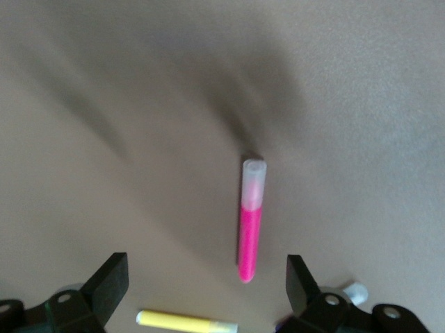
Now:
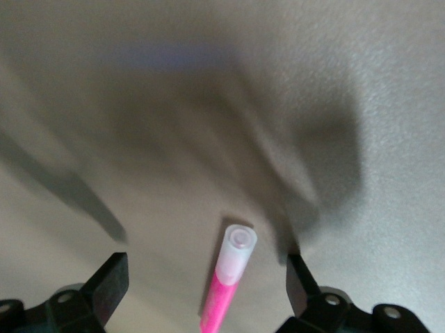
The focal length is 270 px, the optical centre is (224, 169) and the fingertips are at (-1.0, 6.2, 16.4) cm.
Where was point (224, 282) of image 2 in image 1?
[250, 208]
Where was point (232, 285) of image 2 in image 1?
[256, 209]
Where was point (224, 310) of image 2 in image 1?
[255, 236]
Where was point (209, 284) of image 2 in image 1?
[238, 221]
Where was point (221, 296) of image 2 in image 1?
[249, 224]
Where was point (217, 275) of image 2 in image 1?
[243, 205]
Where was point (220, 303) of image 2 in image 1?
[250, 232]
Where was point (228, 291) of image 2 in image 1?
[254, 216]
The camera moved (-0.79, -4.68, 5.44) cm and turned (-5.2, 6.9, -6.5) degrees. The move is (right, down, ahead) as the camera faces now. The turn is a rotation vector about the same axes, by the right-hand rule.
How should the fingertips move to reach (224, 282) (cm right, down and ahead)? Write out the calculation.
Same point in image 1: (250, 208)
Lens distortion: small
Corrected for the turn = (250, 208) rotated by (5.2, -6.9, 6.5) degrees = (214, 184)
Shift in y = 184 - 282 = -98 px
Pixels from centre = 184 - 169 = 15 px
Depth = (focal length * move down - pixels from centre * move ahead) / shift = (270 * (-4.68) - 15 * 5.44) / (-98) = (-1263.6 - 81.6) / (-98) = -1345.2 / (-98) = 13.7 cm
Right of the camera = (x - centre x) * depth / focal length = (224 - 224) * 13.7 / 270 = 0.0 cm
Down from the camera = (y - centre y) * depth / focal length = (282 - 169) * 13.7 / 270 = 5.7 cm
From the fingertips = (right, down, depth) - fingertips = (0.0, 5.7, 13.7) - (-1.0, 6.2, 16.4) = (1.0, -0.5, -2.7) cm
Between the fingers? maybe
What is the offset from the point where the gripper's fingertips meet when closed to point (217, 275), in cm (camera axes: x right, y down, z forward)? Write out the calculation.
Same point in image 1: (243, 205)
Lens distortion: small
Corrected for the turn = (243, 205) rotated by (5.2, -6.9, 6.5) degrees = (208, 180)
Shift in y = 180 - 275 = -95 px
Pixels from centre = 180 - 169 = 11 px
Depth = (focal length * move down - pixels from centre * move ahead) / shift = (270 * (-4.68) - 11 * 5.44) / (-95) = (-1263.6 - 59.84) / (-95) = -1323.44 / (-95) = 13.9 cm
Right of the camera = (x - centre x) * depth / focal length = (217 - 224) * 13.9 / 270 = -0.4 cm
Down from the camera = (y - centre y) * depth / focal length = (275 - 169) * 13.9 / 270 = 5.5 cm
From the fingertips = (right, down, depth) - fingertips = (-0.4, 5.5, 13.9) - (-1.0, 6.2, 16.4) = (0.6, -0.7, -2.5) cm
Between the fingers? yes
